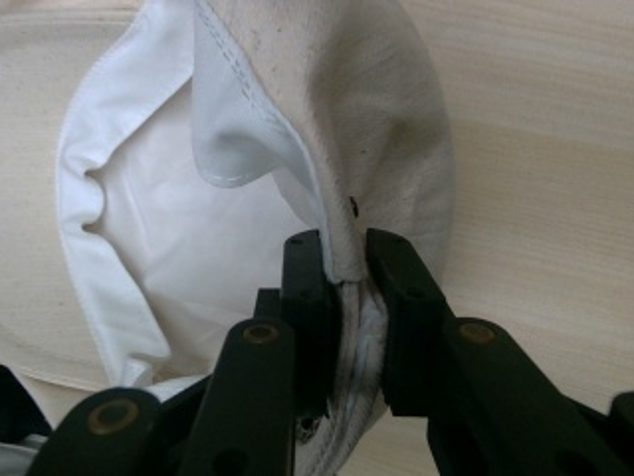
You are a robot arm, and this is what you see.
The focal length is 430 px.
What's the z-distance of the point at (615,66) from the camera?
17.3 cm, roughly.
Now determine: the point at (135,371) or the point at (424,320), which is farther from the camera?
The point at (135,371) is further.
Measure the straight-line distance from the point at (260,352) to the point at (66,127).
I'd say 19.9 cm.
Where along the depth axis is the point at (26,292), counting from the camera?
It's 24.5 cm away.
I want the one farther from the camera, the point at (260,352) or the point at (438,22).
The point at (438,22) is further away.
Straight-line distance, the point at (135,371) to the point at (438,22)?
That's roughly 21.9 cm.
